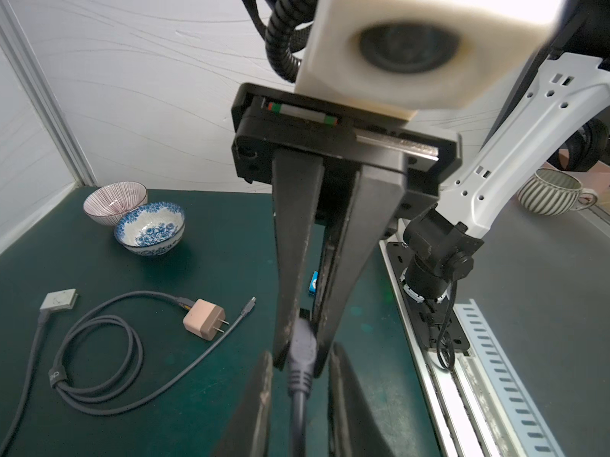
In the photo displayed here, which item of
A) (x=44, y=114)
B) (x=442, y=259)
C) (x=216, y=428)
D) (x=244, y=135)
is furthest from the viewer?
(x=44, y=114)

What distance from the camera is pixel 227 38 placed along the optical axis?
471mm

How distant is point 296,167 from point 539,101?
0.328m

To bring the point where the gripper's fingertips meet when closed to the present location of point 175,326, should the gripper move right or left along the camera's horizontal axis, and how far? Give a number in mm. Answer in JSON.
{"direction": "left", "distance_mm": 189}

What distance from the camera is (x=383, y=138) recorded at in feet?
0.342

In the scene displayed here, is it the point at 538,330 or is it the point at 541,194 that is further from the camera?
the point at 541,194

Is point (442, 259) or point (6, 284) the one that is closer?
point (442, 259)

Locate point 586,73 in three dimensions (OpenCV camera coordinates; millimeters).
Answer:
(266, -138, 256)

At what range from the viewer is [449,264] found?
1.140ft

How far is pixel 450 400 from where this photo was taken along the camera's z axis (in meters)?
0.337

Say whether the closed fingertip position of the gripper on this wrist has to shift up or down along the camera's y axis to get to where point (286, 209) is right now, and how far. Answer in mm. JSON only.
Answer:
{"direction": "up", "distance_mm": 55}

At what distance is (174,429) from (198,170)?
51.8 cm

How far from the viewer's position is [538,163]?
0.299 meters

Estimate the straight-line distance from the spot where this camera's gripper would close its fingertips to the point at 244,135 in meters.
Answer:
0.084

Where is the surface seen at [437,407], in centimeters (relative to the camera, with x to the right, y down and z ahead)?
(16.1, 20.5, 33.1)

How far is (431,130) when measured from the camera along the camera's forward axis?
11.0cm

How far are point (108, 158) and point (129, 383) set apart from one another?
1.777 ft

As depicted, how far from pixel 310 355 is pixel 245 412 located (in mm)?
32

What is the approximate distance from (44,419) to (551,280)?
78.2 centimetres

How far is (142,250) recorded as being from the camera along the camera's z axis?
42.0cm

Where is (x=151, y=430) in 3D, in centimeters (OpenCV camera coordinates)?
(-17.6, 21.7, 28.9)

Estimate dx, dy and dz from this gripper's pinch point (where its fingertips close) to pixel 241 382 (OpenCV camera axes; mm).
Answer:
(-77, 138, 235)

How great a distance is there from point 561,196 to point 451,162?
0.684 m

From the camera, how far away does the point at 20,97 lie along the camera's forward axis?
0.486 metres

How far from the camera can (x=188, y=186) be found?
2.208 feet

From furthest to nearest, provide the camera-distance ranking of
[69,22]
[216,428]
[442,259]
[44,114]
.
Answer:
[44,114]
[69,22]
[442,259]
[216,428]

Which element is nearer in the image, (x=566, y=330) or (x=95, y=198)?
(x=566, y=330)
